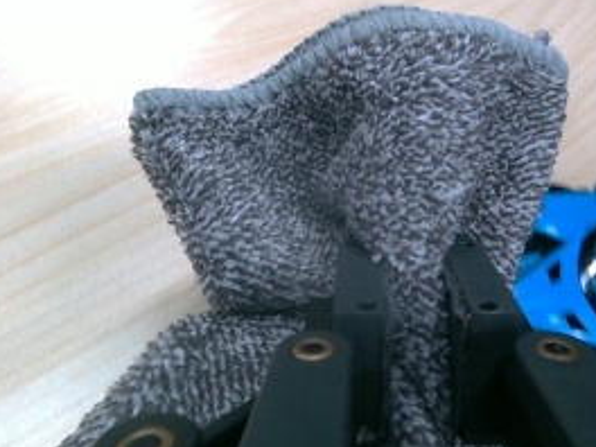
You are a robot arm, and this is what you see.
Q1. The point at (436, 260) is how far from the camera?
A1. 9.0 cm

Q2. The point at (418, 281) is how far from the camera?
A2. 8.8 cm

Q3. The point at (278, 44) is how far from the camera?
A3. 24.1 cm

